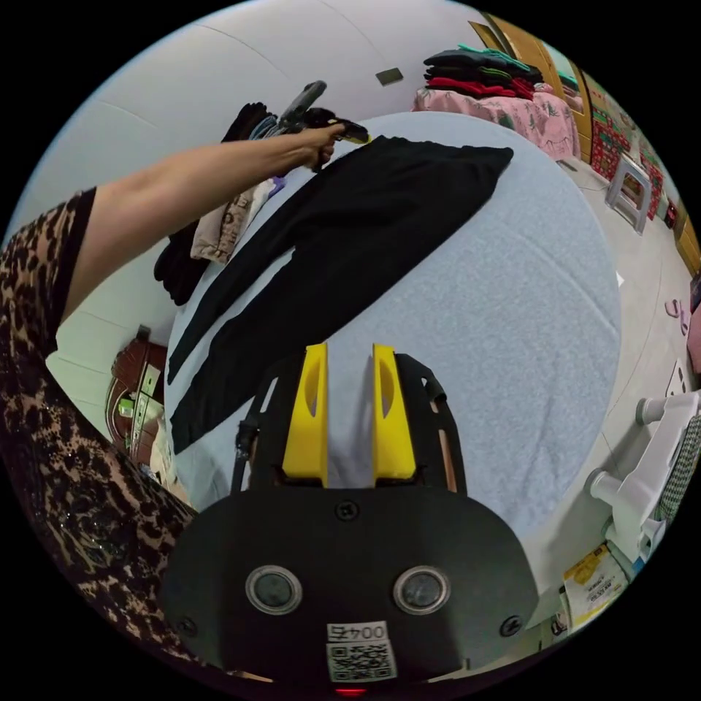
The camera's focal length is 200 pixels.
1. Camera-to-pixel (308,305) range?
Pixel (308,305) sits 0.271 m from the camera.
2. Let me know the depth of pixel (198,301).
The z-distance from the camera to pixel (198,301) is 0.618 m.
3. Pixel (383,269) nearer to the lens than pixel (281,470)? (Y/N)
N
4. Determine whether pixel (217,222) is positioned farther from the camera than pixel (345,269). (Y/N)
Y
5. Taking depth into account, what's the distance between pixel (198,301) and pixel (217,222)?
In the real scene, pixel (198,301) and pixel (217,222) are separated by 0.294 m, point to point.
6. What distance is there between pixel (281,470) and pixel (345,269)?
The distance from pixel (281,470) to pixel (345,269) is 0.246 m.
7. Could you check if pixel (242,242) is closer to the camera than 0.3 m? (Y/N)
N
